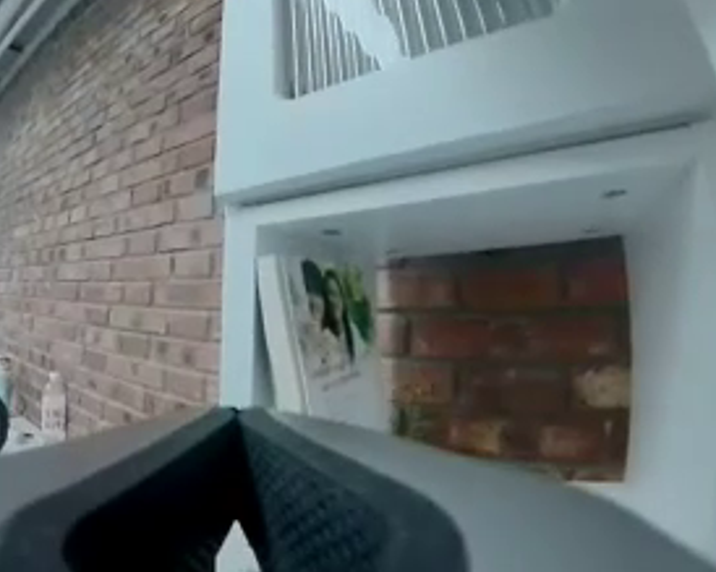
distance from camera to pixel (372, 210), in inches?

9.3 inches

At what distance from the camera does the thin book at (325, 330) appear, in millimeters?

291 millimeters

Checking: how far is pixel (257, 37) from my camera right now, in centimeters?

25.3 centimeters

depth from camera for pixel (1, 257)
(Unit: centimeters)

125.1 centimeters

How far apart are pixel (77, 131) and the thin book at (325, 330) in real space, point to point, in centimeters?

123.8 centimeters

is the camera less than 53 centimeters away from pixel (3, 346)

nope

